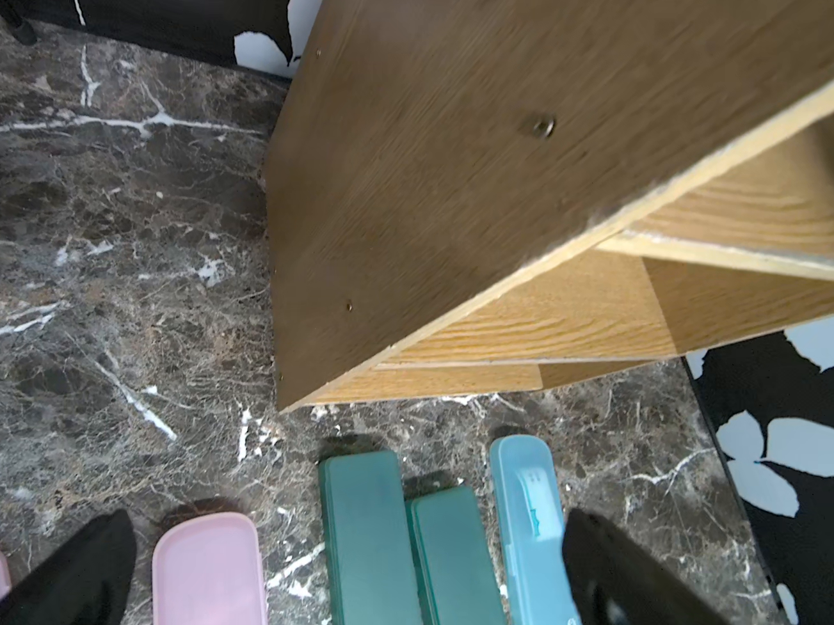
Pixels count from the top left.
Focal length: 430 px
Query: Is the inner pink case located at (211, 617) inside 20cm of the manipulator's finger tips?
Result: no
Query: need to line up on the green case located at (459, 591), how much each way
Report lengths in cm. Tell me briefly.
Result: Correction is 8.7cm right and 29.0cm down.
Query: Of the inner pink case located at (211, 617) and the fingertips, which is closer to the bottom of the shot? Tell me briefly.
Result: The inner pink case located at (211, 617) is nearer the bottom of the shot than the fingertips.
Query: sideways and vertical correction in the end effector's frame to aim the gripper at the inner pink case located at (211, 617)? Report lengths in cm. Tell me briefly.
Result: You'd move 9.9cm left and 23.3cm down.
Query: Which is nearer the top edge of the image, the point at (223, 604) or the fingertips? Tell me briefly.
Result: The fingertips are closer to the top edge than the point at (223, 604).
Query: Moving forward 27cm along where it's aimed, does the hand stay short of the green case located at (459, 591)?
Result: no
